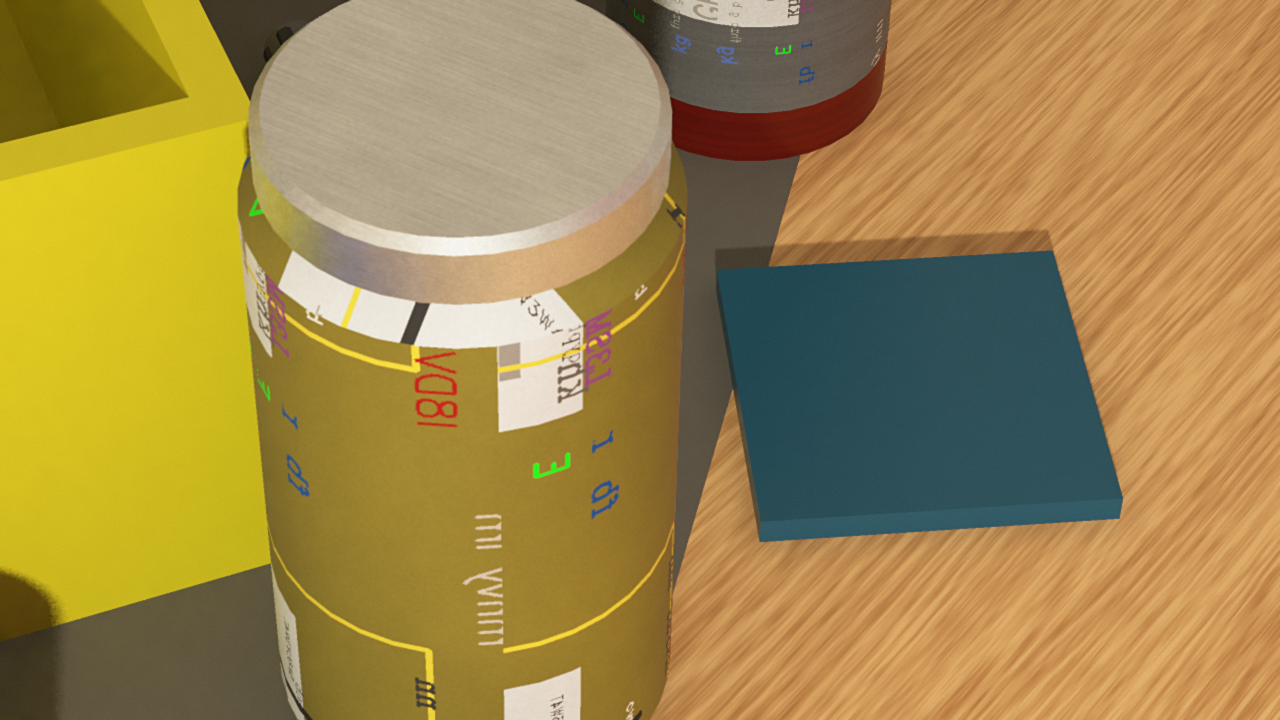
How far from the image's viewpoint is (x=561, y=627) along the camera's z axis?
0.588 metres

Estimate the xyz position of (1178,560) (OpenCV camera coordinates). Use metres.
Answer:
(0.113, 0.042, 0.674)

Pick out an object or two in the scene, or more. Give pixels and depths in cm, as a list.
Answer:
- tile (913, 397): 69.8 cm

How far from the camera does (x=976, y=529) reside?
2.230ft

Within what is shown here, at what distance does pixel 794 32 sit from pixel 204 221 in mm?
187

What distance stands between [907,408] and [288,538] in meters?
0.163

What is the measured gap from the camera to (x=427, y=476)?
21.78 inches

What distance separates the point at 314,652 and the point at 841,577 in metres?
0.122

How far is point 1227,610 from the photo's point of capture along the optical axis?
66.5cm

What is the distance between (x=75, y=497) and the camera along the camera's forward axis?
634 mm

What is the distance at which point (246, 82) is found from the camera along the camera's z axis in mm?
779

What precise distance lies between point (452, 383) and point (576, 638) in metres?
0.075

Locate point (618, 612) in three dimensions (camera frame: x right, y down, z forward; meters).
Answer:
(-0.004, 0.047, 0.597)

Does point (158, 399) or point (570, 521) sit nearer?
point (570, 521)

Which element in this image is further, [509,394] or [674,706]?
[674,706]

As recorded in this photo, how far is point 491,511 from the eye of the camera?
0.560 m

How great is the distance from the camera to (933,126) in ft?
2.533

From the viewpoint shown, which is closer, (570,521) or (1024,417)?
(570,521)
